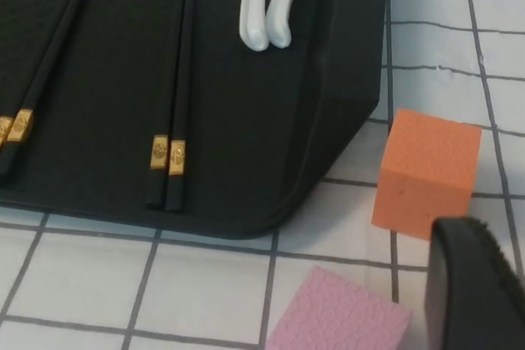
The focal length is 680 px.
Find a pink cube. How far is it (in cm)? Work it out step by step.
Location: (335, 318)
Endpoints: (281, 315), (410, 315)
Span in the image = 410 - 281 = 129 px
True span: about 4.0 cm
Distance from the camera = focal length * true span / span in the image = 680 * 4.0 / 129 = 21.1 cm
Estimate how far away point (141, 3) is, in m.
0.385
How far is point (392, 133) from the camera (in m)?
0.260
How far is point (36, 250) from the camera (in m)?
0.270
